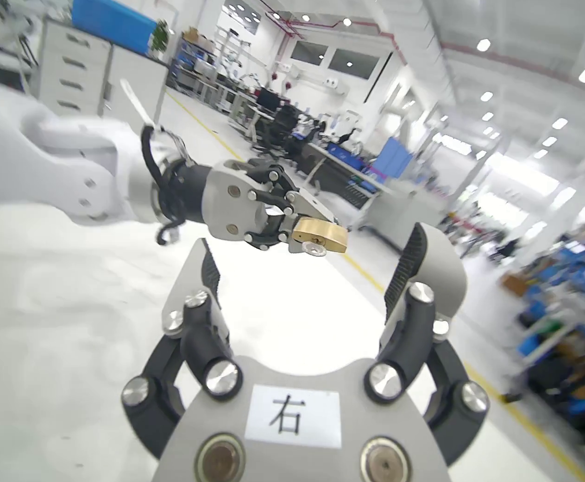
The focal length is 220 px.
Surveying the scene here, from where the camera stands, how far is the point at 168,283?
0.343 meters

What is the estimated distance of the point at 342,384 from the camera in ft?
0.235

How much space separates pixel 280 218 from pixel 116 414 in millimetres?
254

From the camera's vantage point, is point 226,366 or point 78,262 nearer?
point 226,366

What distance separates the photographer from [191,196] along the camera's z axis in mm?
231

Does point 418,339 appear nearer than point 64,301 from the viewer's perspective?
Yes

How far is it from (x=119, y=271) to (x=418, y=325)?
1.262 feet

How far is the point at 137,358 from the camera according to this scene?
246 millimetres

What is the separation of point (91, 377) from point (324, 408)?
0.908 feet

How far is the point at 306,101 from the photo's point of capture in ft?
21.494

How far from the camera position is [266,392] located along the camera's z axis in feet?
0.229

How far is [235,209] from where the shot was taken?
22.8 cm

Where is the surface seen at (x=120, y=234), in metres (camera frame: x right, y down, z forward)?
(-0.299, -0.011, 0.374)

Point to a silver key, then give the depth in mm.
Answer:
(316, 248), 210 mm

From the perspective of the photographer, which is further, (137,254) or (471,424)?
(137,254)

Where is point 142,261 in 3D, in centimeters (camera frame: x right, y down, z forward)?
(-24.2, 3.2, 35.3)

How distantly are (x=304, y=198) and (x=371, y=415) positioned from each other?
187 millimetres

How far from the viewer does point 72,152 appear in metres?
0.185
